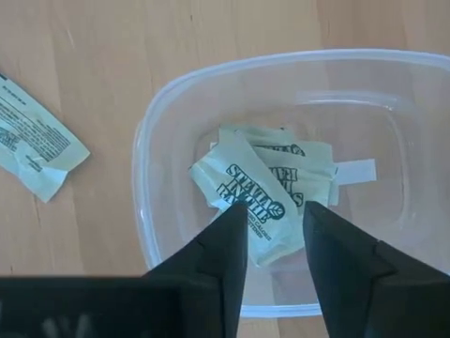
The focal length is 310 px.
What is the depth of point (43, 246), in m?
0.151
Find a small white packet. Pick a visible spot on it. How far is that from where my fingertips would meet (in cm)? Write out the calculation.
Where the fingertips would meet: at (279, 220), depth ≈ 10.9 cm
Small white packet: at (233, 178), depth ≈ 14.3 cm
Forward = object depth − fingertip depth = 14.3 − 10.9 = 3.4 cm
Right of the fingertips ≈ -1.8 cm
Down from the fingertips ≈ -1.4 cm
Straight-line distance = √(forward² + right² + down²) = √(3.4² + (-1.8)² + (-1.4)²) = 4.1 cm
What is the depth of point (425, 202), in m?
0.166
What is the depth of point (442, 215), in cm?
16.6
